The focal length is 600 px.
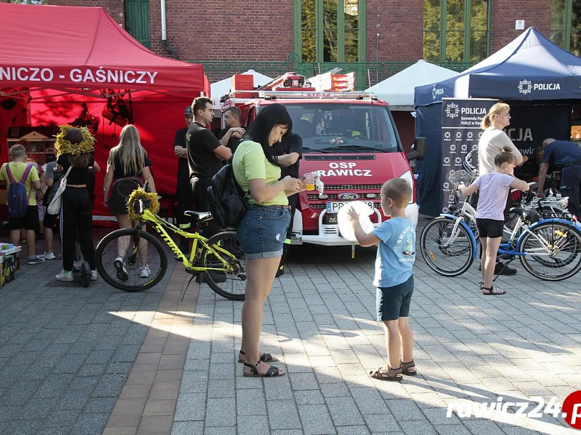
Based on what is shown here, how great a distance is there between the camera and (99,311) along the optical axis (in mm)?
6110

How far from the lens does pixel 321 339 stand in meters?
5.23

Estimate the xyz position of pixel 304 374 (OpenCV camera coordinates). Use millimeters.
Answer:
(100, 1168, 4424)

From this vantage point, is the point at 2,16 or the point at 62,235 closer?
the point at 62,235

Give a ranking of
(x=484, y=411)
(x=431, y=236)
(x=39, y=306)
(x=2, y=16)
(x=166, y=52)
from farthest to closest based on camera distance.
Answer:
(x=166, y=52) → (x=2, y=16) → (x=431, y=236) → (x=39, y=306) → (x=484, y=411)

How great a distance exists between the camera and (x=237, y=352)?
4.91 metres

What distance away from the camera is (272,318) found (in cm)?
585

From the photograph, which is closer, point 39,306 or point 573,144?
point 39,306

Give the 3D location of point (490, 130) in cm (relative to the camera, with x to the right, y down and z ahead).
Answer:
(258, -113, 776)

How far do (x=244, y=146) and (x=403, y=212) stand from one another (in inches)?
47.4

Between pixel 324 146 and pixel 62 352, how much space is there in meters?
4.77

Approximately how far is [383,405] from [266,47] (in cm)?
1480

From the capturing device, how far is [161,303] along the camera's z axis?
6456mm

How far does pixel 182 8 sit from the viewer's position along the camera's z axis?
1685 cm

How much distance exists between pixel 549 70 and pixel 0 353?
944 centimetres

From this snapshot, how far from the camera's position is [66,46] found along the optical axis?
8.81m

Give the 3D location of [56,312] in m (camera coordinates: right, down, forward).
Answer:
(-2.40, 0.97, 6.09)

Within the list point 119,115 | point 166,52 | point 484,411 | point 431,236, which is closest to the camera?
point 484,411

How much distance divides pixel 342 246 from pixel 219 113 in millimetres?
5846

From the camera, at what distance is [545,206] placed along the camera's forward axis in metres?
8.28

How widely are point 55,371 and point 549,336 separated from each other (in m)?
4.15

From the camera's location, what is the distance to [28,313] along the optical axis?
602 centimetres

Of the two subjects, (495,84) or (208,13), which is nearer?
(495,84)
